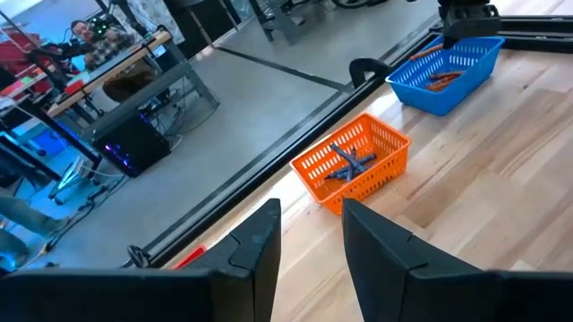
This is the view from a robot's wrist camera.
What is the direct line distance between the point at <97, 222> and the point at <539, 227>? Measure in feet. Digits only.
10.0
Estimate the depth separation of the point at <219, 13> relative to the point at <539, 227>. Measure in feet. Digits only.
14.6
Does the point at <476, 157> sit beyond the 0.7 feet mark from the camera? True or false?
true
In the actual world, the point at <109, 264> is how far from the point at <219, 13>? Measure in feet. Digits only.
13.6
closest to cam between the point at <47, 21> and the point at <109, 264>?
point at <109, 264>
Is the point at <97, 222> nearer to the point the photo was taken from than the point at <509, 210>? True or false?
false
